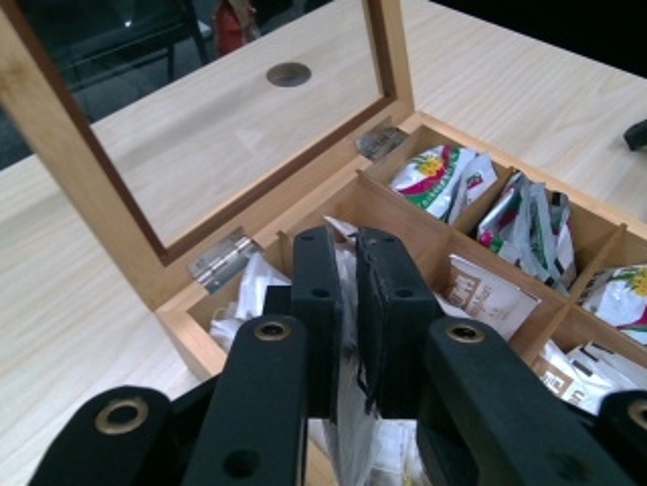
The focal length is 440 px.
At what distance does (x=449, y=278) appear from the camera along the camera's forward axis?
25.9 centimetres

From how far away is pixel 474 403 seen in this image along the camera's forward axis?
0.191 ft

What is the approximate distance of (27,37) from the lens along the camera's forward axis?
158mm

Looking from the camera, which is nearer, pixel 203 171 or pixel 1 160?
pixel 203 171

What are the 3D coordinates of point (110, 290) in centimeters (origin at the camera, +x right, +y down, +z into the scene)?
(-15.8, 3.5, 31.8)

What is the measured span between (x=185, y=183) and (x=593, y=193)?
0.33 metres

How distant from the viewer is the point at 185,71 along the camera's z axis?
21.5cm

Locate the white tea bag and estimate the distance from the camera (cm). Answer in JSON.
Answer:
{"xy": [346, 426], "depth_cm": 9.4}

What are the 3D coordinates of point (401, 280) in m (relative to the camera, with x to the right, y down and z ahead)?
(0.015, 0.007, 0.086)

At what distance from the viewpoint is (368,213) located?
29.7cm

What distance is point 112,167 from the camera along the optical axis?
0.19m

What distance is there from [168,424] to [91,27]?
0.607 feet

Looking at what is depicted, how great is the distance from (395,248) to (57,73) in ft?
0.51

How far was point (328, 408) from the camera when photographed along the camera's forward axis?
0.09 m

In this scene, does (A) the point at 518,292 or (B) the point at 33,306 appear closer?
(A) the point at 518,292

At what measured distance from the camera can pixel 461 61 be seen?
19.57 inches

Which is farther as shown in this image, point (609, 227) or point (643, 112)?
point (643, 112)

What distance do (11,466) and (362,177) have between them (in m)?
0.27
